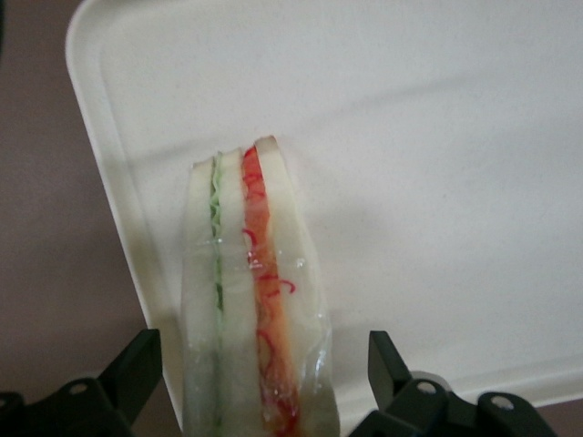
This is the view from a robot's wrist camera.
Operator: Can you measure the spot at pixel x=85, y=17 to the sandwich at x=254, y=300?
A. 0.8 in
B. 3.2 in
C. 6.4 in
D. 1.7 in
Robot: C. 6.4 in
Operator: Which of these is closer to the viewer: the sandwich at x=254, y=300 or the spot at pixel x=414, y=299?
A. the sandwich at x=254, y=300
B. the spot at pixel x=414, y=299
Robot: A. the sandwich at x=254, y=300
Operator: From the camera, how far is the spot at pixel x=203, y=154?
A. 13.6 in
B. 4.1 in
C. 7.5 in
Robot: C. 7.5 in
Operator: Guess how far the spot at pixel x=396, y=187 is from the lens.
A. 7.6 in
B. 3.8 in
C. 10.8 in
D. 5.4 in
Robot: A. 7.6 in
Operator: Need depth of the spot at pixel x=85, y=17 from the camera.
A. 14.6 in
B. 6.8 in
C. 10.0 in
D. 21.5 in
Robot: B. 6.8 in
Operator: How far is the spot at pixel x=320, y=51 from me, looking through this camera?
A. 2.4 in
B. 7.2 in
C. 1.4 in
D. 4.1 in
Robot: B. 7.2 in
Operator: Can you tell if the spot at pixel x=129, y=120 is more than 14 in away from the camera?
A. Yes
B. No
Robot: B. No
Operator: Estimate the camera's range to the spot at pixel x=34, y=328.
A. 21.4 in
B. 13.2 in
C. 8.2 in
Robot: C. 8.2 in
